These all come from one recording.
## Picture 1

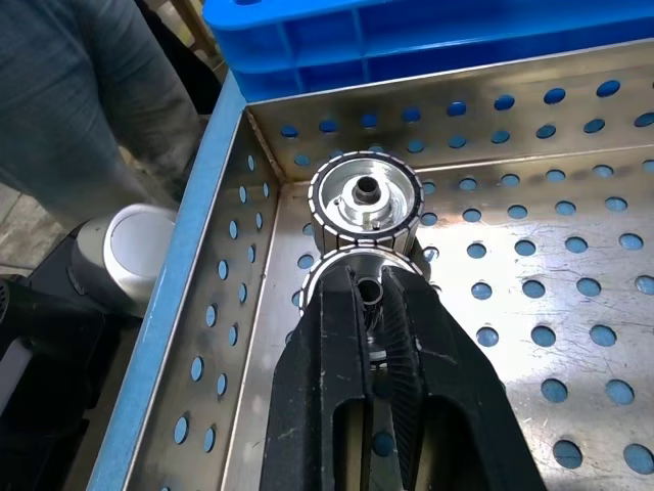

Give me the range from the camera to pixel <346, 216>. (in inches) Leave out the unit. 4.9
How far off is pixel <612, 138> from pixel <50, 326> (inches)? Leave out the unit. 12.0
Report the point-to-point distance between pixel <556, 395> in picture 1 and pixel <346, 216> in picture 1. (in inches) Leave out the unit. 3.2
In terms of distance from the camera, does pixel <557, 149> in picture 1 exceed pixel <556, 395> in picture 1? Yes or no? Yes.
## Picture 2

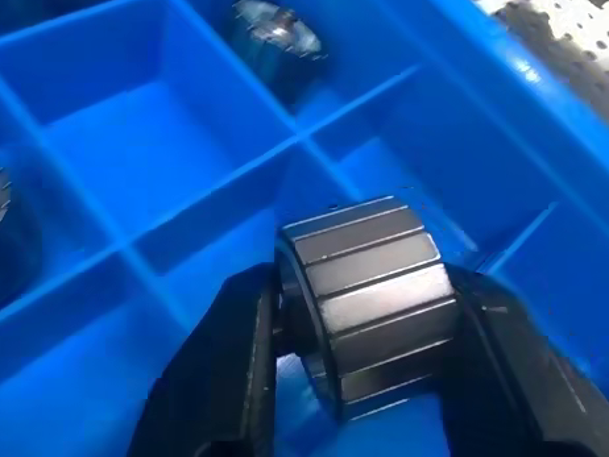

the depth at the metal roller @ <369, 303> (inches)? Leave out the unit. 2.9
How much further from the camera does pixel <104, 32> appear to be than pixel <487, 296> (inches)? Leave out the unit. 2.2
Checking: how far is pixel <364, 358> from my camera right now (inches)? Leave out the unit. 2.9
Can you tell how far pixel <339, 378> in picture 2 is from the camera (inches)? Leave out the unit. 2.9
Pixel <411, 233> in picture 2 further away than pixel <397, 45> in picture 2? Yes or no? No.
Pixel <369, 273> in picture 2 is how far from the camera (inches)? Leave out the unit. 3.0
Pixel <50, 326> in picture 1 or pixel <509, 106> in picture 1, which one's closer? pixel <509, 106> in picture 1
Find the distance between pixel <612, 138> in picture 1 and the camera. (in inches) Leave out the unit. 5.6
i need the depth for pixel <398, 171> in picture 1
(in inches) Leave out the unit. 5.0
